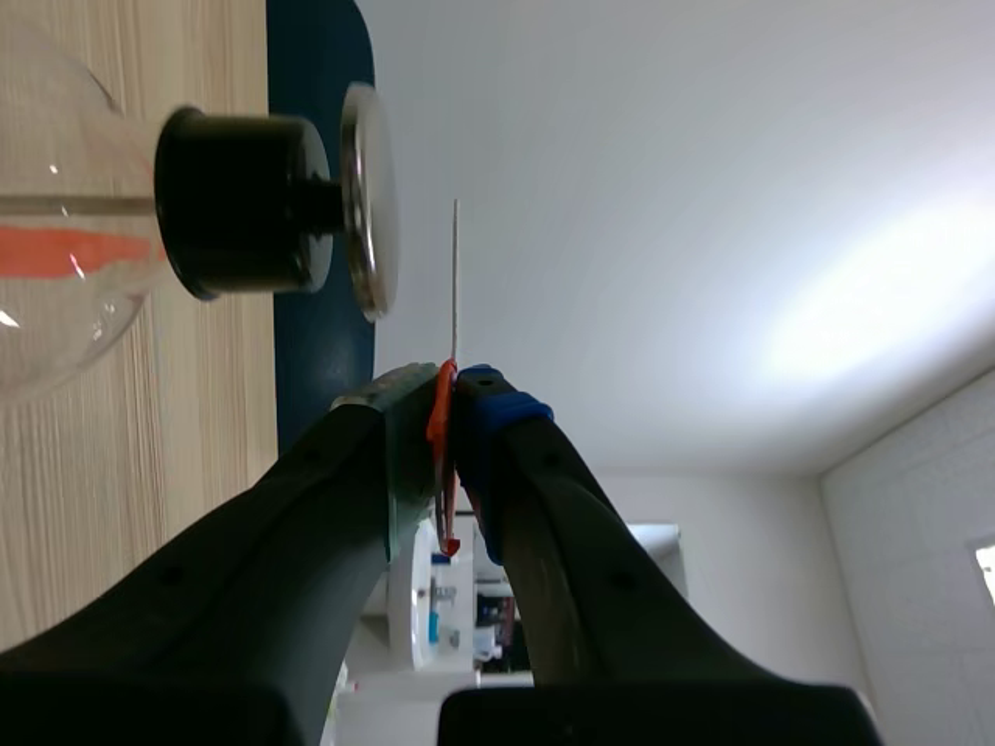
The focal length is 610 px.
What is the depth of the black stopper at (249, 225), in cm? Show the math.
Real size ≈ 3.4 cm
Opposite edges: (243, 116), (254, 290)
Size in the image = √((254 − 243)² + (290 − 116)²) = 174 px
Depth = focal length × real size / size in the image = 610 × 3.4 / 174 = 11.9 cm
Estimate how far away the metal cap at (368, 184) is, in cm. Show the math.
Real size ≈ 4.6 cm
Opposite edges: (359, 84), (380, 317)
Size in the image = √((380 − 359)² + (317 − 84)²) = 234 px
Depth = focal length × real size / size in the image = 610 × 4.6 / 234 = 12.0 cm
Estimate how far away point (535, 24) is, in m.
0.905
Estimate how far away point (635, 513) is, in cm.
257.1
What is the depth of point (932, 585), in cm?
200.8
